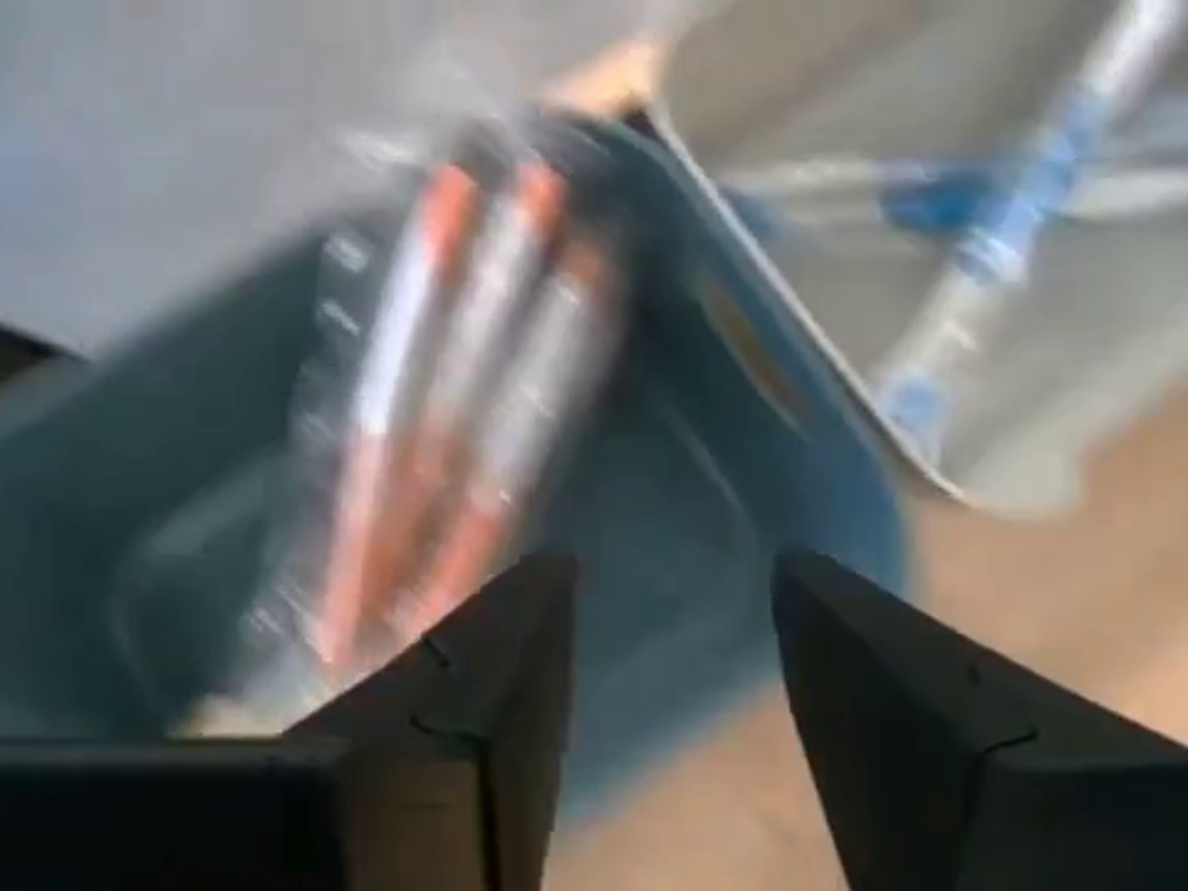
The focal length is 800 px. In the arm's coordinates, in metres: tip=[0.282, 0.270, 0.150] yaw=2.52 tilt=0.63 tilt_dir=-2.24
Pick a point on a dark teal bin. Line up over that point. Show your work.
Dark teal bin: pixel (30, 570)
Where the gripper would land: (624, 642)
Gap right in the picture ≈ -0.145 m
Gap up in the picture ≈ 0.014 m
Picture right, in the arm's axes = (cos(yaw), sin(yaw)) = (cos(2.52), sin(2.52)) = (-0.813, 0.582)
Picture up, in the arm's axes = (-sin(yaw), cos(yaw)) = (-0.582, -0.813)
Move = gap right × picture right + gap up × picture up = -0.145 × (-0.813, 0.582) + 0.014 × (-0.582, -0.813) = (0.110, -0.096) m
Goal = tip + move = (0.282, 0.270) + (0.110, -0.096) = (0.392, 0.174) m
Distance to move = √(0.110² + (-0.096)²) = 0.146 m
Lined up to begin with (within 0.02 m)? 0.146 ≥ 0.02, so no
